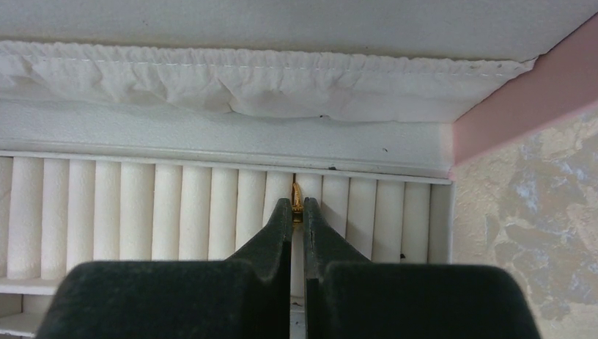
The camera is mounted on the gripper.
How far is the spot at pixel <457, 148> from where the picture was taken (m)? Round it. Approx. 0.13 m
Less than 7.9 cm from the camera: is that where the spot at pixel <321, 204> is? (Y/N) N
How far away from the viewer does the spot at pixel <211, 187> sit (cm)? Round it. Approx. 15 cm
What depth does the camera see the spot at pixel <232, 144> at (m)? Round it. Approx. 0.14 m
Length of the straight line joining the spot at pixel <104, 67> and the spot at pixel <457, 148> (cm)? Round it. Approx. 13 cm
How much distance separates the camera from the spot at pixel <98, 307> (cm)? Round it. Approx. 3 cm
